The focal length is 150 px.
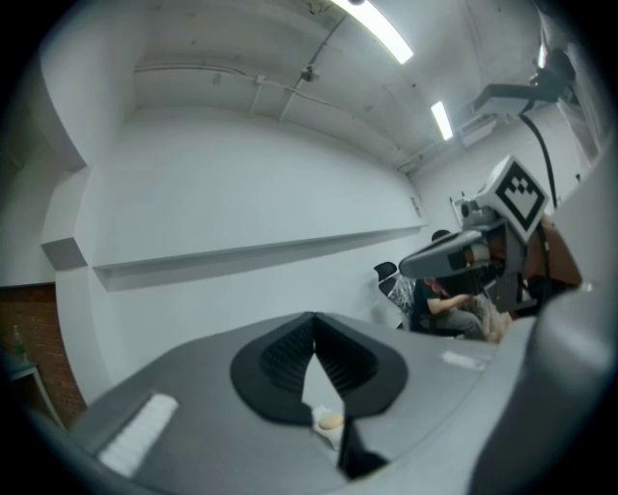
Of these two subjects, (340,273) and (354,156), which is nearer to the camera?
(340,273)

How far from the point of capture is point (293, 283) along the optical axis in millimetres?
1112

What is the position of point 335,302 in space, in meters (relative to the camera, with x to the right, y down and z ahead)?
(0.236, 0.546, 1.278)

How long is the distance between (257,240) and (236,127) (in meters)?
1.144

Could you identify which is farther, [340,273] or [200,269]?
[340,273]

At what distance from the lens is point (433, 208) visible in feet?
10.570

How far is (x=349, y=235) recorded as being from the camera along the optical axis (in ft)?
4.666

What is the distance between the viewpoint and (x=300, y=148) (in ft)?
4.677

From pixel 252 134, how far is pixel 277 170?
1.581 ft

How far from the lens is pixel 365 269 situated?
5.292 feet

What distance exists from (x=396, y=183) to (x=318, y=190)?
237.0 centimetres

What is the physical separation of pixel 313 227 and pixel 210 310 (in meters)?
0.943

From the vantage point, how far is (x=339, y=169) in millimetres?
1676

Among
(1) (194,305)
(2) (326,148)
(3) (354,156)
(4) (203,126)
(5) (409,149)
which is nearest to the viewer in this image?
(1) (194,305)

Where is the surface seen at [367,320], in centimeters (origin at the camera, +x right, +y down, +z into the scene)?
(63.2, 85.5, 143.4)

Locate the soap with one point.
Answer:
[328, 420]

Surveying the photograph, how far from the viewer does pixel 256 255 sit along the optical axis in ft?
3.342

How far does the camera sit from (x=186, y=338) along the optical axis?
24.82 inches
